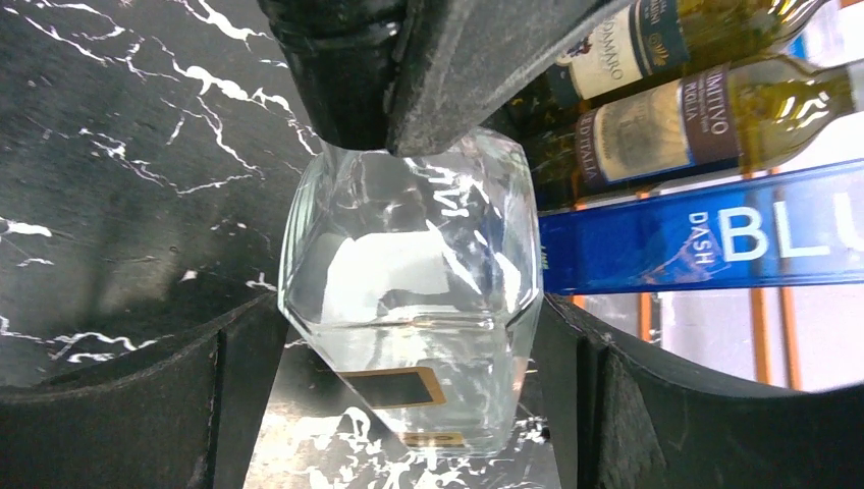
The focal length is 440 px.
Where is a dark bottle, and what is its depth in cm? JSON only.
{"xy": [742, 112], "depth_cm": 26.0}
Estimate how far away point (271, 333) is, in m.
0.14
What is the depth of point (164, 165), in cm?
20.0
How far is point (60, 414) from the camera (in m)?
0.06
